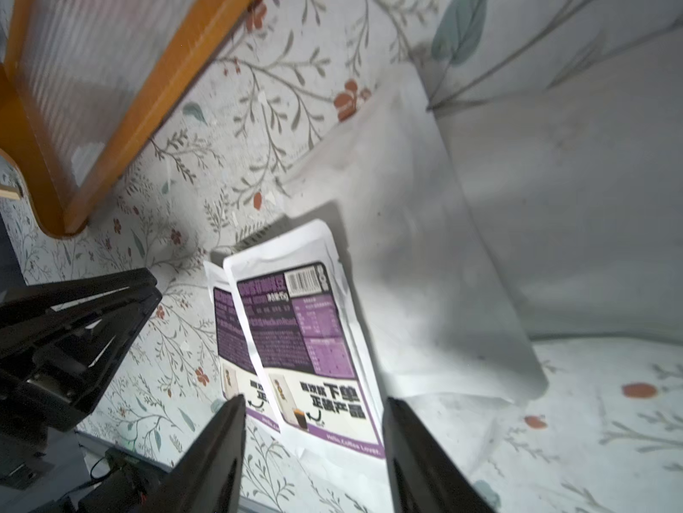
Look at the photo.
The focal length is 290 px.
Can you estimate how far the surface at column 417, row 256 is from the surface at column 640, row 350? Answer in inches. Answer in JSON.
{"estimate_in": 3.1}
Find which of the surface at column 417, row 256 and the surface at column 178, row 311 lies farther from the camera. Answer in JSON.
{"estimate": "surface at column 178, row 311"}
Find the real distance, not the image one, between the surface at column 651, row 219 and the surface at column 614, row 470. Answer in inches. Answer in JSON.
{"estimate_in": 3.6}
